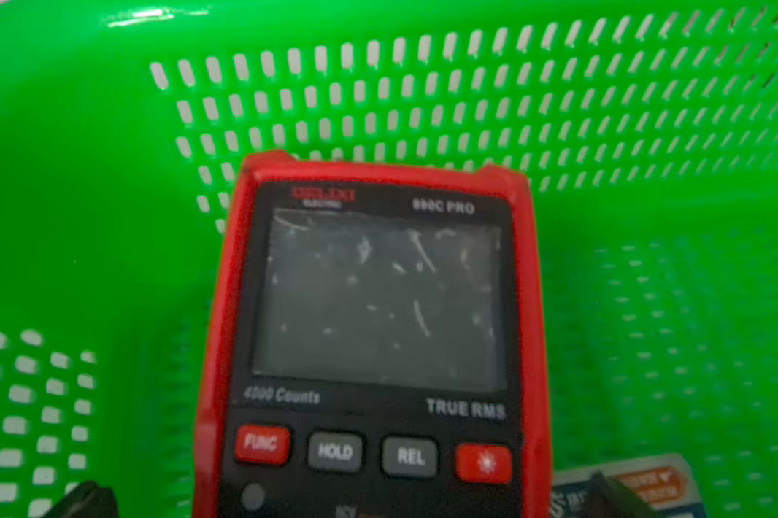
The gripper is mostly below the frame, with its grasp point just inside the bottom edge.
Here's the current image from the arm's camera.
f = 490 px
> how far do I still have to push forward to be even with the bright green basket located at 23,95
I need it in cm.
5.7 centimeters
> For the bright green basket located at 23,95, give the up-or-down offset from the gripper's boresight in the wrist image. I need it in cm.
up: 6.0 centimeters
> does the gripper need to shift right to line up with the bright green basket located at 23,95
no
